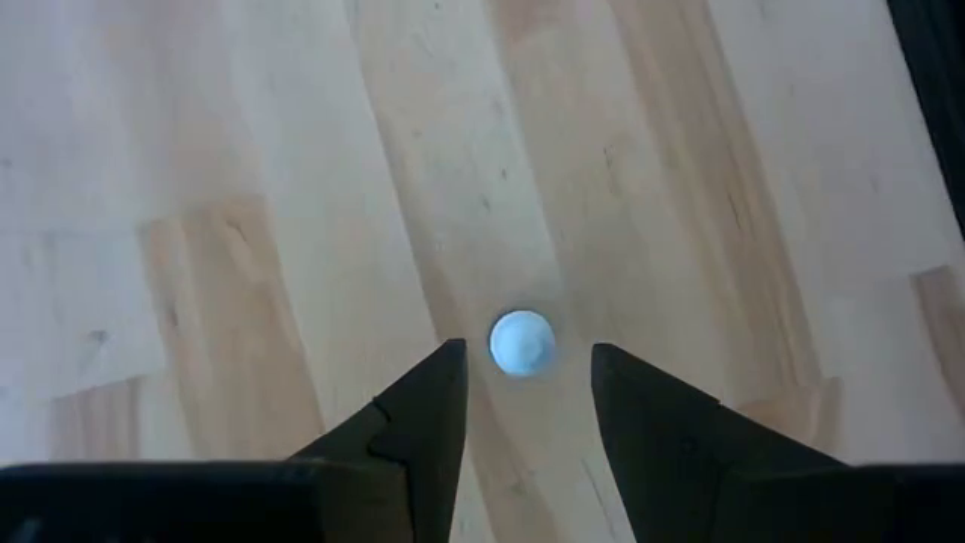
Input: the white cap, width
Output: Maybe 1.7 centimetres.
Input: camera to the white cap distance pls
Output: I'd estimate 13.1 centimetres.
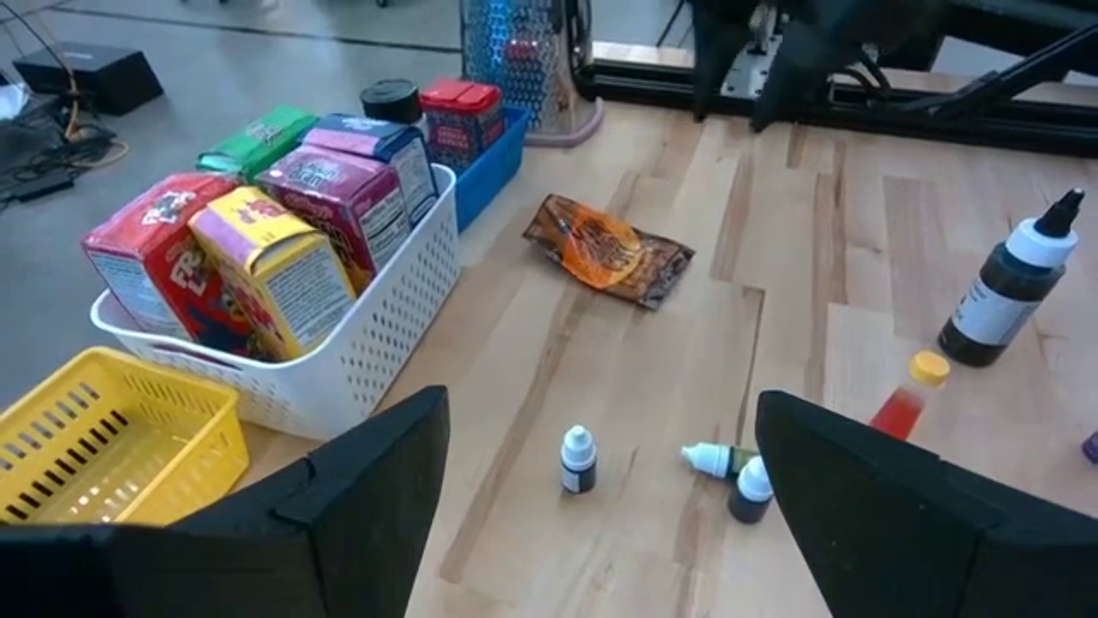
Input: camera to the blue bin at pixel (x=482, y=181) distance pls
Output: I'd estimate 48.1 centimetres.
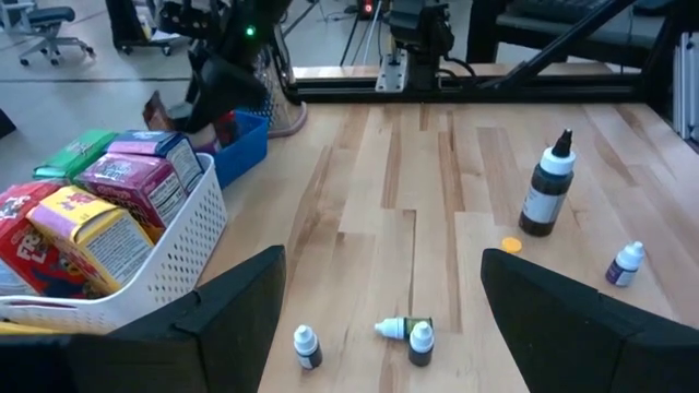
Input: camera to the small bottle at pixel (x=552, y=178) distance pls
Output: I'd estimate 33.2 centimetres.
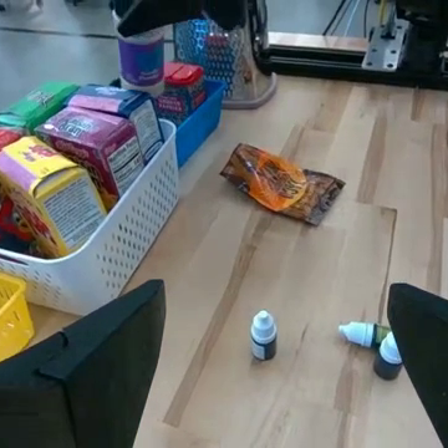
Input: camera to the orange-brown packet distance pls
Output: I'd estimate 42.9 centimetres.
